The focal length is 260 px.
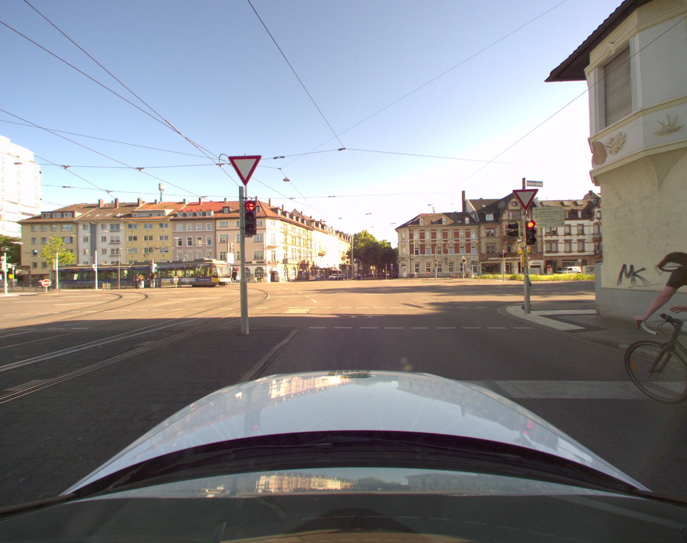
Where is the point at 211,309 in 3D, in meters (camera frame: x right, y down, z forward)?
(-5.42, 1.53, 10.88)

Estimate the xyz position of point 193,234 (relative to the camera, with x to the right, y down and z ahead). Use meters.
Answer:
(-33.46, -8.18, 58.64)

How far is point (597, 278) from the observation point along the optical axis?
25.1ft

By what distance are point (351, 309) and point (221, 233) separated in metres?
56.3

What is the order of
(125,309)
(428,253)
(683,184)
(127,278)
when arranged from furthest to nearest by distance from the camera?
1. (428,253)
2. (127,278)
3. (125,309)
4. (683,184)

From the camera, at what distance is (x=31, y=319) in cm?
956

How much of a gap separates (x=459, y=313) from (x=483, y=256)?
54.7 m

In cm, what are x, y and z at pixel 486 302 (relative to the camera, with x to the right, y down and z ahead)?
(663, 141, 1209)

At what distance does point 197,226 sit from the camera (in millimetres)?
58926

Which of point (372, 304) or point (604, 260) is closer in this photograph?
point (604, 260)

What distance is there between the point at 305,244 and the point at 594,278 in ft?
223

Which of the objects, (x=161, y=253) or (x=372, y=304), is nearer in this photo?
(x=372, y=304)

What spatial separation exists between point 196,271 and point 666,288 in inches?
1437

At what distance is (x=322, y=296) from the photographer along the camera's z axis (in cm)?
1537

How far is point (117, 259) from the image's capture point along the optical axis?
5898 cm

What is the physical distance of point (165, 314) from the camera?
9.66 m

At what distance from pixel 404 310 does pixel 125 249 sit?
71.1 meters

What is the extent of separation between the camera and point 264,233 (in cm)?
5818

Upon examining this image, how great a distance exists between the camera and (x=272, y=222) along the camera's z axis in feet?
193

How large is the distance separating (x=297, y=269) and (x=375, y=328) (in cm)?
6254

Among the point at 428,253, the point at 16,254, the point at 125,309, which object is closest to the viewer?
the point at 125,309

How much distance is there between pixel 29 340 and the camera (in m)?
6.07

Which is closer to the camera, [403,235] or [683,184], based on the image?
[683,184]
